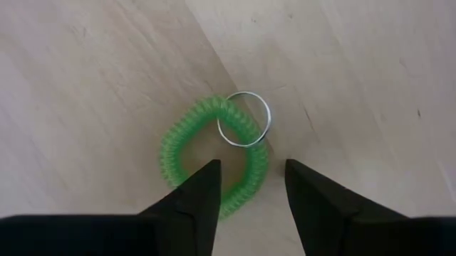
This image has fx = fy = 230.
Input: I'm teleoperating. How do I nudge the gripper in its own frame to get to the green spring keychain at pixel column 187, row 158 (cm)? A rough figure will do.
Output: Left: 3 cm, then up: 1 cm, then back: 0 cm.
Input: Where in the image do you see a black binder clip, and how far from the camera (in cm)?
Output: Not in frame.
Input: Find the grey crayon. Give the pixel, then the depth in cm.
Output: Can't see any grey crayon.
